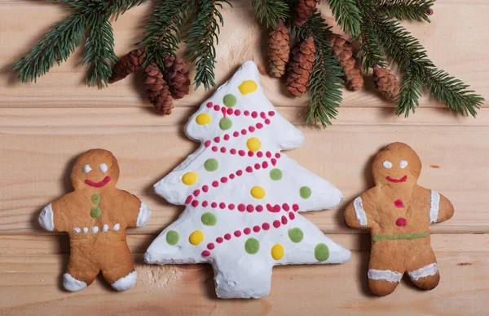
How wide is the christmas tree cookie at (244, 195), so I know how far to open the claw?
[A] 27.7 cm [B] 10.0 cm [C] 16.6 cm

[C] 16.6 cm

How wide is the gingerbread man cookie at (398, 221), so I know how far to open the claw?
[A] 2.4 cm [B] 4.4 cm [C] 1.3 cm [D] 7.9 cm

[D] 7.9 cm

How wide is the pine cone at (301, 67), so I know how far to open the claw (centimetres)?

1.8 cm

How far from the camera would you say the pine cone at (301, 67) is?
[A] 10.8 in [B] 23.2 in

[B] 23.2 in

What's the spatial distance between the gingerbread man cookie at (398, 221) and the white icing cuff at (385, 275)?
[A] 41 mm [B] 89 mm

[A] 41 mm

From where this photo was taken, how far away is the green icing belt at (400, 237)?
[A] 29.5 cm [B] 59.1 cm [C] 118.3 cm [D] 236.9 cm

[B] 59.1 cm

